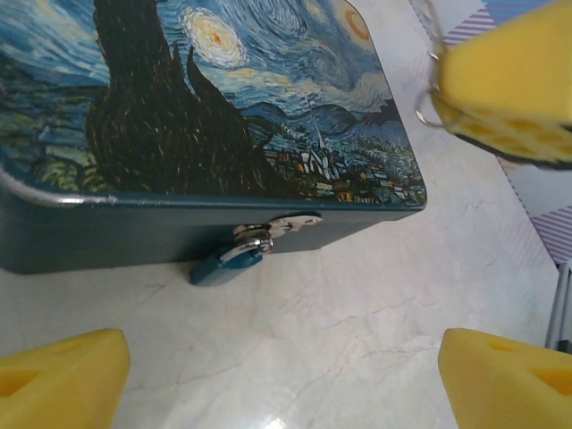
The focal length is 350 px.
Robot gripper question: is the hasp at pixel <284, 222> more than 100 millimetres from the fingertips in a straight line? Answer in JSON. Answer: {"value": false}
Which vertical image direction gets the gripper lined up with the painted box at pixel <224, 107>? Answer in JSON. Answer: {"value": "up"}
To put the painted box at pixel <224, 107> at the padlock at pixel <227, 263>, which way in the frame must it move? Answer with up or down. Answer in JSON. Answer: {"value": "down"}
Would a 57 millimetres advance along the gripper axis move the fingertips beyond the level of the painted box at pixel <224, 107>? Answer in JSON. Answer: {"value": true}
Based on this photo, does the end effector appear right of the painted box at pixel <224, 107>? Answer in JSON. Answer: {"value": true}
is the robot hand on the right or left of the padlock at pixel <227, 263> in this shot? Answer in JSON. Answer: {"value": "right"}
